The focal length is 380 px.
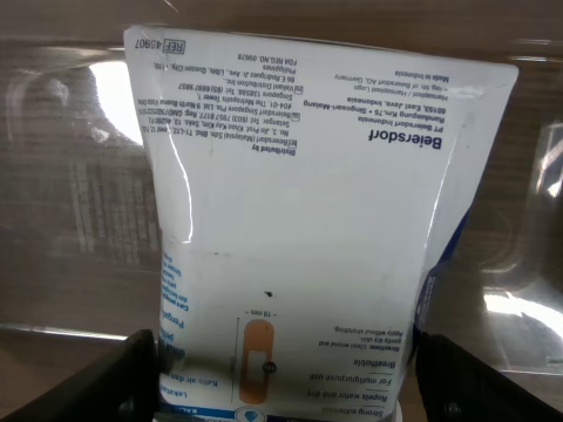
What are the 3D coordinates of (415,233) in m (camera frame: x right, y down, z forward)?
(0.027, 0.005, 0.076)

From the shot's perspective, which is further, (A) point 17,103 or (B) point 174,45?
(A) point 17,103

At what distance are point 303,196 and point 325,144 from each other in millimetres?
11

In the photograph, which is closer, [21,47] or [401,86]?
[401,86]

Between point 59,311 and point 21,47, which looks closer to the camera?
point 21,47

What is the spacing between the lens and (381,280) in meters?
0.078

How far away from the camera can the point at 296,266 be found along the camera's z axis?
0.255ft

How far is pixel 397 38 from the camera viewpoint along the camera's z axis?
4.56 inches

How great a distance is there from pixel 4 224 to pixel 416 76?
16.0cm

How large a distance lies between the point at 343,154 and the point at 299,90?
1.4 cm

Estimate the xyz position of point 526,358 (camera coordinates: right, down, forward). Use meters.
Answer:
(0.093, 0.056, 0.140)

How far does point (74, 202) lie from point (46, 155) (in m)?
0.020

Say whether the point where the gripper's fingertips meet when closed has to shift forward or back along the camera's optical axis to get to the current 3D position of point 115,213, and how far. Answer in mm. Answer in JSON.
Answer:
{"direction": "forward", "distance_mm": 49}

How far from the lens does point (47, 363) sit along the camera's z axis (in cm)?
16.8

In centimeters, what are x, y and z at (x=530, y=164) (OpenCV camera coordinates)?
(8.2, -1.5, 12.0)

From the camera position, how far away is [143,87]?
73 mm

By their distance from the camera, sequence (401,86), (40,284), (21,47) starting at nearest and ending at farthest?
(401,86) < (21,47) < (40,284)

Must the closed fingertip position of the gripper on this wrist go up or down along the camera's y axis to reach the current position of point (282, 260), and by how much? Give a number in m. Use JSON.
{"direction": "up", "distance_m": 0.024}

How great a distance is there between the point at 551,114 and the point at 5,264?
0.680 feet

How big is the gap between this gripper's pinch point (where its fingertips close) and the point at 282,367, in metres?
0.012

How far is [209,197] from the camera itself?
0.249ft

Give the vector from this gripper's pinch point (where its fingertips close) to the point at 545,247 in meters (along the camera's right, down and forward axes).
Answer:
(0.088, -0.022, 0.033)

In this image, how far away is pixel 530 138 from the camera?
118mm

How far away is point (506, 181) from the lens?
12.3 cm

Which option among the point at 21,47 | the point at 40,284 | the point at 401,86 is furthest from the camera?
the point at 40,284

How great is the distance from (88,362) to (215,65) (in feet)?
0.488

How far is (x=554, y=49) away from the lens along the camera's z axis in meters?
0.110
